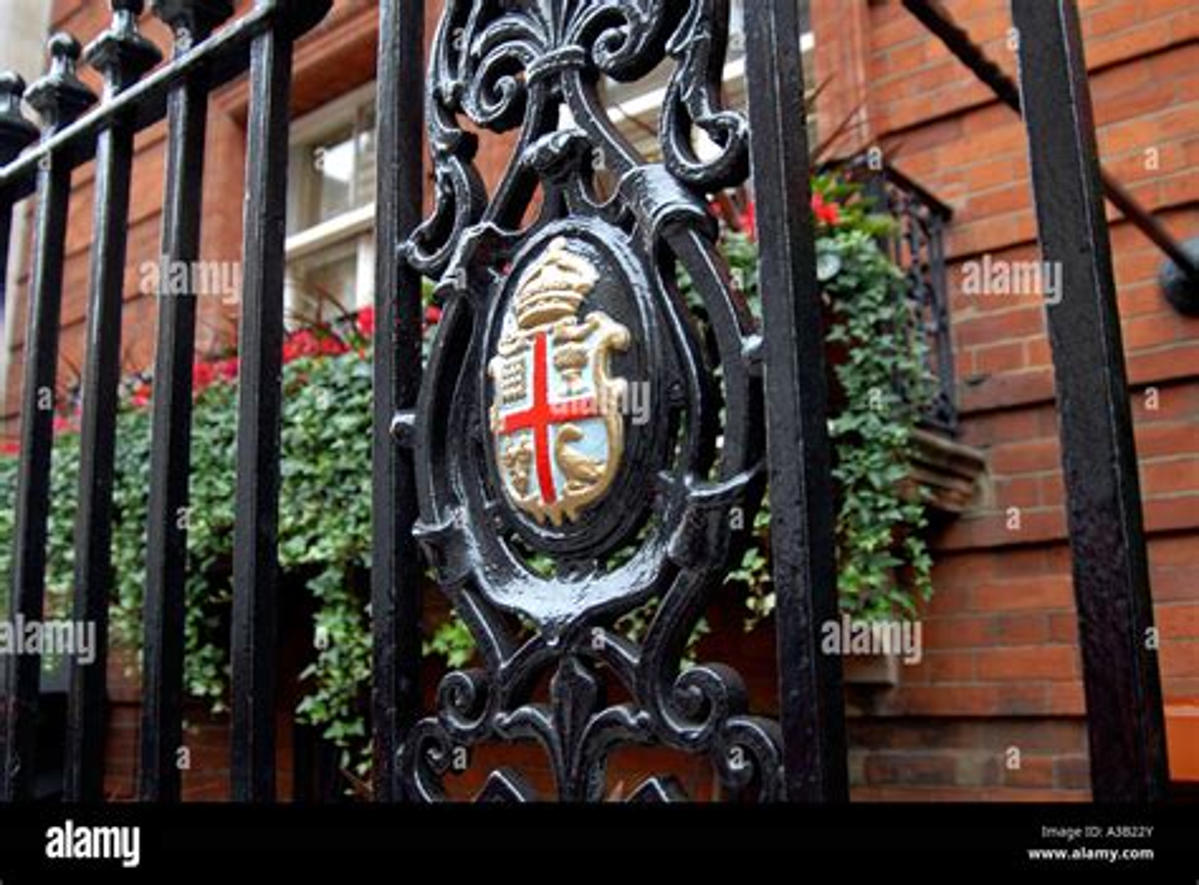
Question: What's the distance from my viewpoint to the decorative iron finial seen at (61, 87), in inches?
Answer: approximately 80 inches

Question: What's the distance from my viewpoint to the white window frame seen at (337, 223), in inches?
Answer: approximately 190 inches

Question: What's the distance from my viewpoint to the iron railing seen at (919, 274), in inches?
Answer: approximately 125 inches

